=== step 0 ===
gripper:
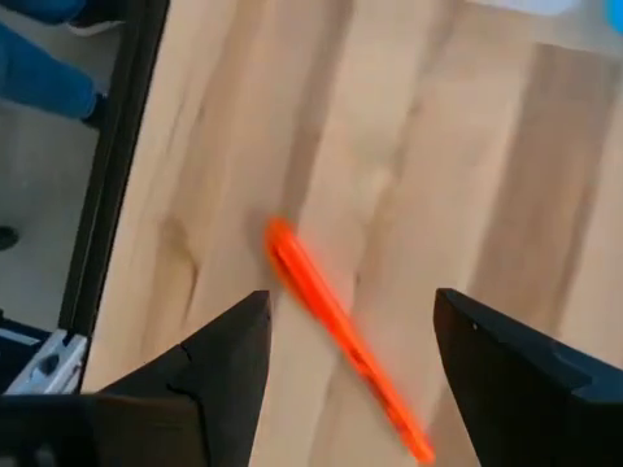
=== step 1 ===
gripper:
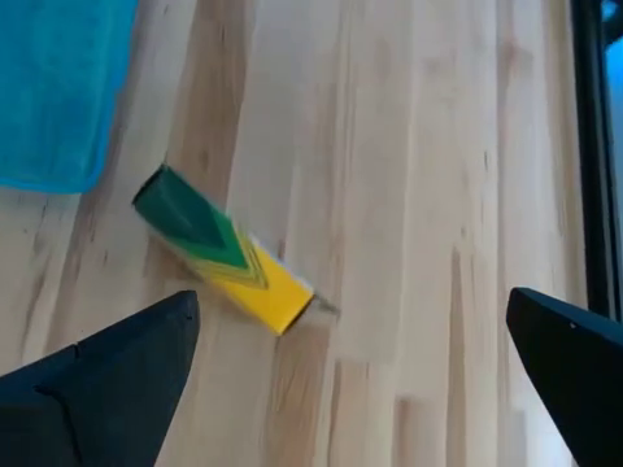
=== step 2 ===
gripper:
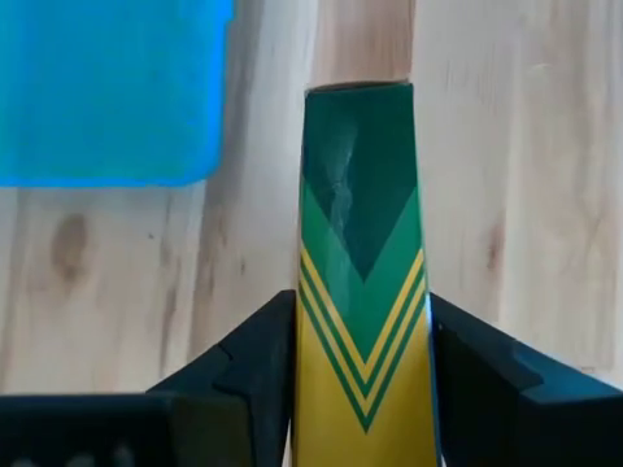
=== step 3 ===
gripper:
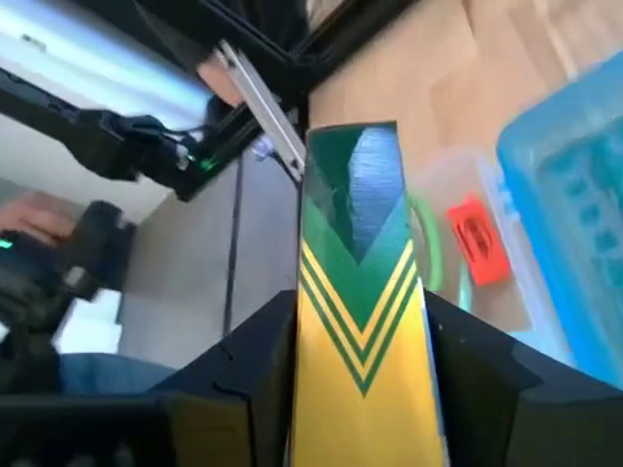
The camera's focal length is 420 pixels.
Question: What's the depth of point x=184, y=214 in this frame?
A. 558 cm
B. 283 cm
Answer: B

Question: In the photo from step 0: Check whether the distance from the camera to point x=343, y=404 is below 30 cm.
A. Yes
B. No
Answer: A

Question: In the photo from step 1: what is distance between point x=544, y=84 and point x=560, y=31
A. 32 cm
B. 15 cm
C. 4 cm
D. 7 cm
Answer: D

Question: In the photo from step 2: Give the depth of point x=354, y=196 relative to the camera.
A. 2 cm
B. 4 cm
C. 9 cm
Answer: C

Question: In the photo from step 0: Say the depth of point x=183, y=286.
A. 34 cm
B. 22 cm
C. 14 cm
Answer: B

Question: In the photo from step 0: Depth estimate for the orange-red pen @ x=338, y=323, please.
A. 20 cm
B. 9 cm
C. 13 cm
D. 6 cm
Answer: A

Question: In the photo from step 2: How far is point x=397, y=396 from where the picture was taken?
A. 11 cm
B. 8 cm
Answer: B

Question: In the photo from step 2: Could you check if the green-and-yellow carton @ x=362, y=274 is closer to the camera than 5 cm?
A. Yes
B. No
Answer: B

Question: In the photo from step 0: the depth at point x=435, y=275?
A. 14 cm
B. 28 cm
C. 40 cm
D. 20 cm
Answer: D

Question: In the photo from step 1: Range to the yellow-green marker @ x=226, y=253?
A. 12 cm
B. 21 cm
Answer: B

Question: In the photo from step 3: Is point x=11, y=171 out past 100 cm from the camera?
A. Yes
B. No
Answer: A

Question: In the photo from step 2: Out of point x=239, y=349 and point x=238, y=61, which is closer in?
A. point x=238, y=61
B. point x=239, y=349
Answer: B

